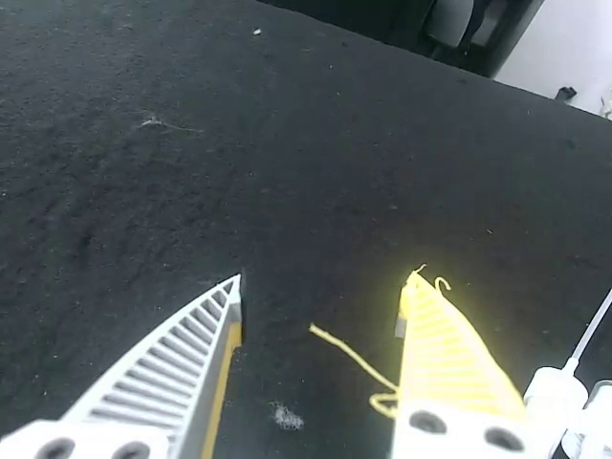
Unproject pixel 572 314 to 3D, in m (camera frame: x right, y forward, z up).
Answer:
(0.156, 0.246, -0.051)

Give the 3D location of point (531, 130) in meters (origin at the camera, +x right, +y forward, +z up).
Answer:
(0.194, 0.359, 0.076)

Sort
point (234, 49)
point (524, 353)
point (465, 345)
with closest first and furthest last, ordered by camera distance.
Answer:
point (465, 345) < point (524, 353) < point (234, 49)

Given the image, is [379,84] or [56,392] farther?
[379,84]

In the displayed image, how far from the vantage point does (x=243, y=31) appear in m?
0.370

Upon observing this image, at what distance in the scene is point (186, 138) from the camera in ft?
0.917

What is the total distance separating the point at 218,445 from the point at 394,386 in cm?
8.2

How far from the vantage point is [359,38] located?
15.76 inches

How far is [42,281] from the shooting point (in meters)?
0.203

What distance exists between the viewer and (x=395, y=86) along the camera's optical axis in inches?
14.26

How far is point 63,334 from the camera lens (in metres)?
0.190

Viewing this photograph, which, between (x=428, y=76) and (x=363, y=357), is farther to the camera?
(x=428, y=76)

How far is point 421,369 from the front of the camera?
0.327 feet

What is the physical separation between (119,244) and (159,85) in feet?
0.444

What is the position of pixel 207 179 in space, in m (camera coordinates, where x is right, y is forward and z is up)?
(-0.052, 0.261, 0.026)

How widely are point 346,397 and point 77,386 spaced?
0.371ft

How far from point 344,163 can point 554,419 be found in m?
0.180

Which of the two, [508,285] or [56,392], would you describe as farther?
[508,285]

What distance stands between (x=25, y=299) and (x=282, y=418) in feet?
0.413

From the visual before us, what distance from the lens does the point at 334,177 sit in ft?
0.925

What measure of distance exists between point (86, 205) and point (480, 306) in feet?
0.721

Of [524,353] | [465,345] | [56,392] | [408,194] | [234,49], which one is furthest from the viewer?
[234,49]

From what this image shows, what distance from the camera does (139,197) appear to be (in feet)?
0.798
